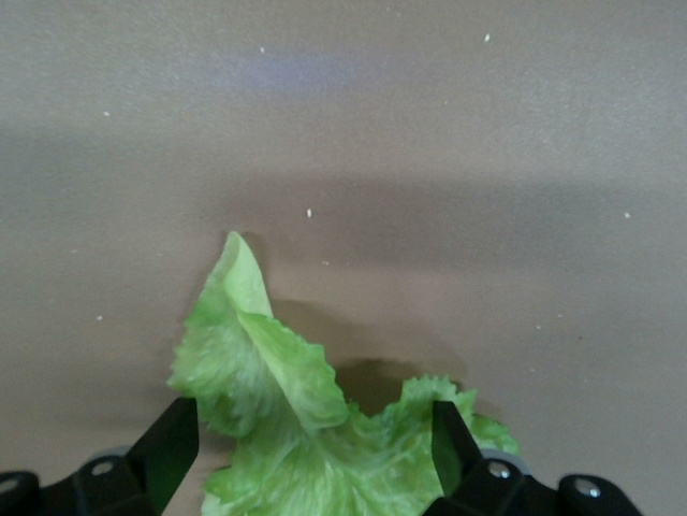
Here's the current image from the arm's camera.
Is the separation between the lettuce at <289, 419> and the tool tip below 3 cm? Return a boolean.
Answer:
True
